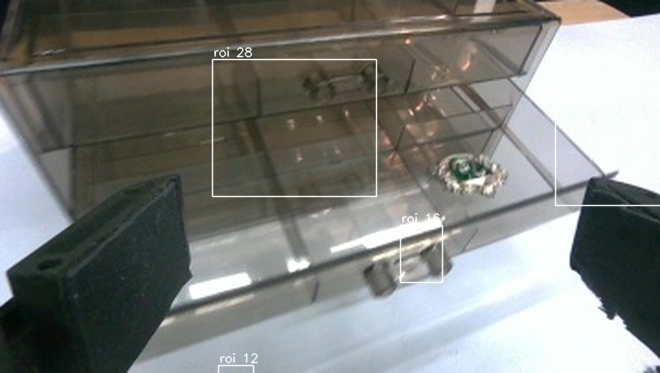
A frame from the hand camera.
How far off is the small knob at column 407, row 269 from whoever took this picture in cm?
15.6
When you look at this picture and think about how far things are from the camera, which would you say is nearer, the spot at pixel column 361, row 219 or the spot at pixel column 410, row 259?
spot at pixel column 410, row 259
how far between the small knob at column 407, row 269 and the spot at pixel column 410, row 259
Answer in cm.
0.4
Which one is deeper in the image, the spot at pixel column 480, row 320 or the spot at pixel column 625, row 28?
spot at pixel column 625, row 28
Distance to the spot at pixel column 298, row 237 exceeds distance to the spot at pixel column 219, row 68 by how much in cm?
7.1
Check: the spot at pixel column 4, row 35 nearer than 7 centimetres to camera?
no
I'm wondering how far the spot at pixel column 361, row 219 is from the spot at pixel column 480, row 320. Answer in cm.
8.0
